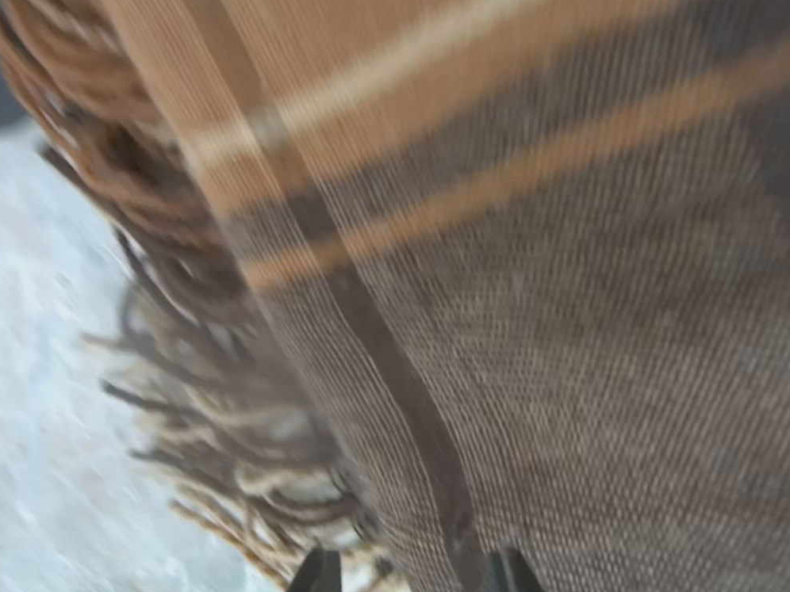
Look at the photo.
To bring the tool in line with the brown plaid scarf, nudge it right.
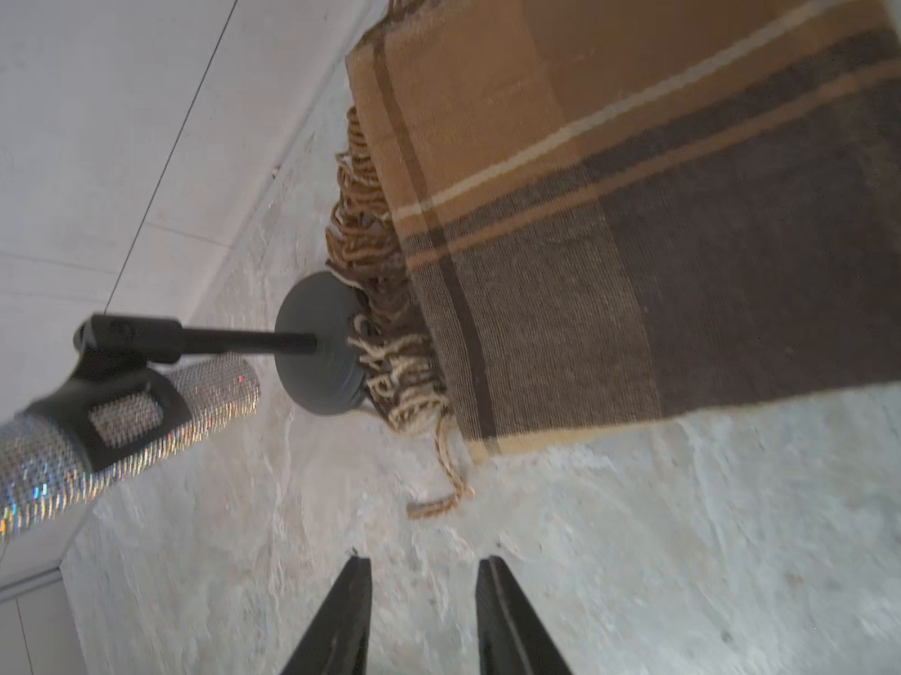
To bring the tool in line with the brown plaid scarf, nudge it right.
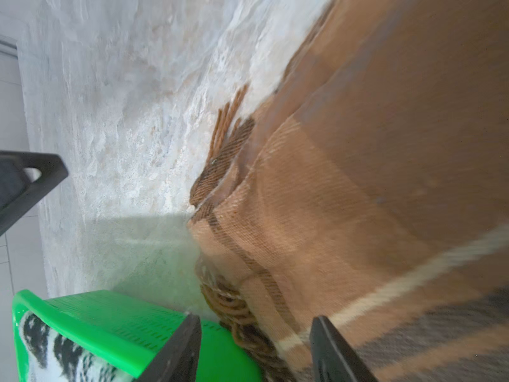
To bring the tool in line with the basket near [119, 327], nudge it left.
